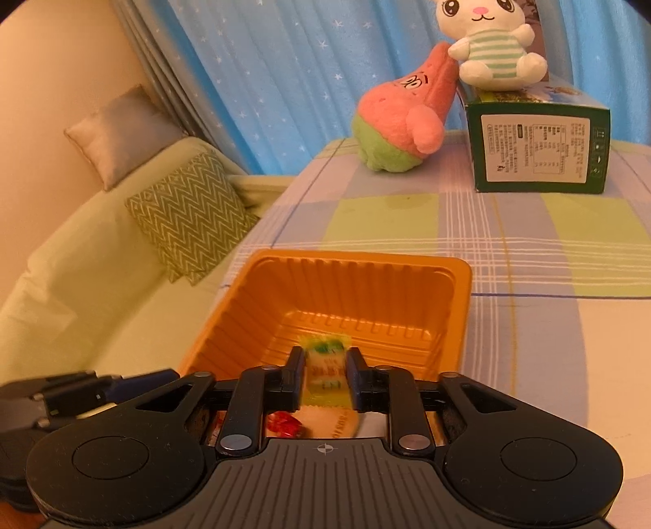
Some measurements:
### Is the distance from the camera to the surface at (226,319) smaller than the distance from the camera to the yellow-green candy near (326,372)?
no

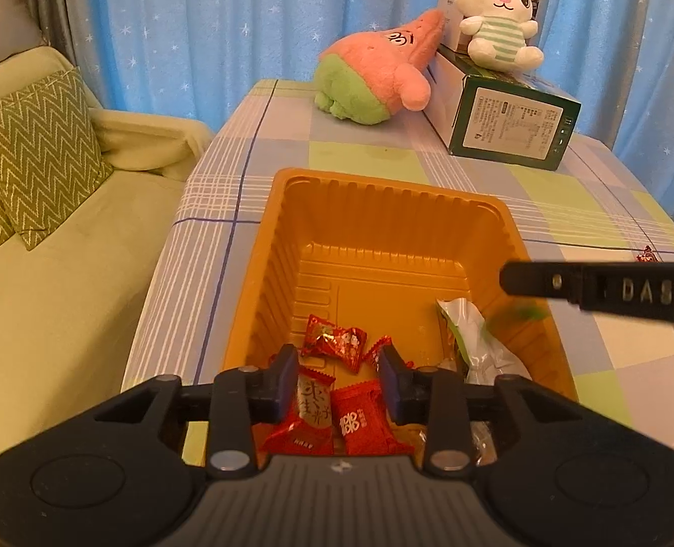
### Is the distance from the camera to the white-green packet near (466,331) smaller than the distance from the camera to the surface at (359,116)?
yes

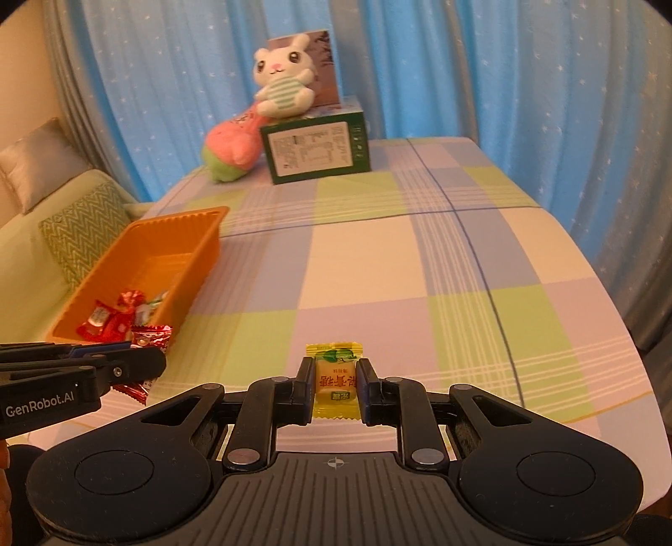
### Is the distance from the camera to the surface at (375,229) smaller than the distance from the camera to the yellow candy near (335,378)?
no

